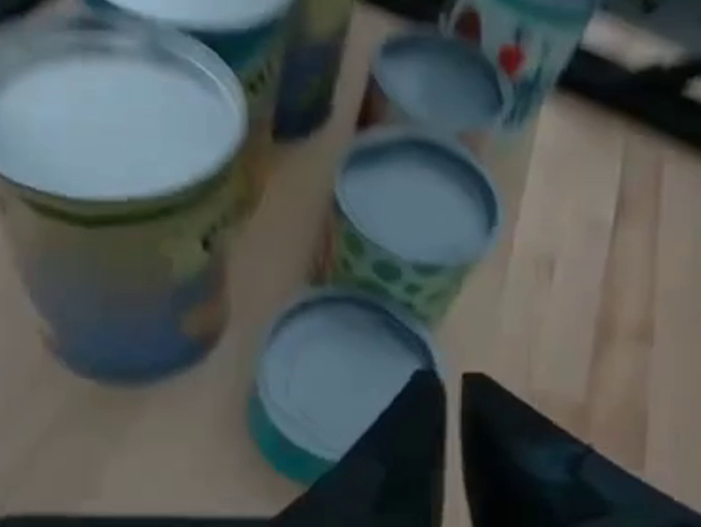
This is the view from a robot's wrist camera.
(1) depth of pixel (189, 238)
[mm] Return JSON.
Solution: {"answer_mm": 171}
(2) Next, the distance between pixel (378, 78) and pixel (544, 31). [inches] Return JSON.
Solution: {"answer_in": 3.4}
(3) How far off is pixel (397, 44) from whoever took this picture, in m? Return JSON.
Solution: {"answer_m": 0.290}
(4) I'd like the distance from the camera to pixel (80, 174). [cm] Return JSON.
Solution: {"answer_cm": 15.1}
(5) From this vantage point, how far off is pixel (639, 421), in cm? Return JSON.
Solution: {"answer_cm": 42.0}
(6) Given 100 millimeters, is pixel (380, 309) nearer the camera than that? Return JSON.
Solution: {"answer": false}
